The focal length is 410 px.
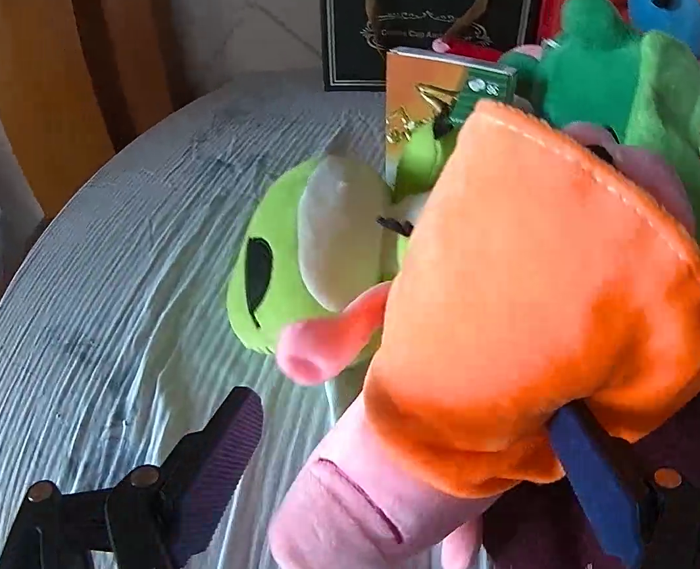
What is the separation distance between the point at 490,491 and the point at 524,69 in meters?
0.27

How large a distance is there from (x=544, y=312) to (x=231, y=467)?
0.281 feet

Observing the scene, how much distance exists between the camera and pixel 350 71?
0.50 metres

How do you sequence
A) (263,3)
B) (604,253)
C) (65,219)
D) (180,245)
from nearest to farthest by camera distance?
(604,253) → (180,245) → (65,219) → (263,3)

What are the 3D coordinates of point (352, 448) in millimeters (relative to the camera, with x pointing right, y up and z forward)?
(0, -52, 120)

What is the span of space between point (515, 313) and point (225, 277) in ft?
0.85

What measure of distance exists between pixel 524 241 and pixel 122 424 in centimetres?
26.3

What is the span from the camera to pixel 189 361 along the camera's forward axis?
26.1 cm

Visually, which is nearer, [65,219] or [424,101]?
[424,101]

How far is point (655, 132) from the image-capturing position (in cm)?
14.5

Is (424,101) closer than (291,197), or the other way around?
(291,197)

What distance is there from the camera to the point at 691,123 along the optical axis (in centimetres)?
15.6

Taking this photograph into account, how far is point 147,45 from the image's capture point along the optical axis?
0.49m

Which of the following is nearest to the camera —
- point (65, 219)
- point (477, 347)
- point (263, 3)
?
point (477, 347)

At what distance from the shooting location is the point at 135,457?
0.21 m

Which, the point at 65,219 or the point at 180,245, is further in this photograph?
the point at 65,219

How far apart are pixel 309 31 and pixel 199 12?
19.8 centimetres

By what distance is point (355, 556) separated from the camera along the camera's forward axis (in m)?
0.11

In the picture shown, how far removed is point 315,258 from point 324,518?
11.8cm

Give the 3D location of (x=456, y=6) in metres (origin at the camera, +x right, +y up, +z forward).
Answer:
(0.120, 0.345, 0.402)

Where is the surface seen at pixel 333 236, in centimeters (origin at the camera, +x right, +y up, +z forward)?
(-0.8, 2.3, 19.8)

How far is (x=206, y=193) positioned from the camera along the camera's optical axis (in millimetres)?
384

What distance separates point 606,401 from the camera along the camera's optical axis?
0.09m
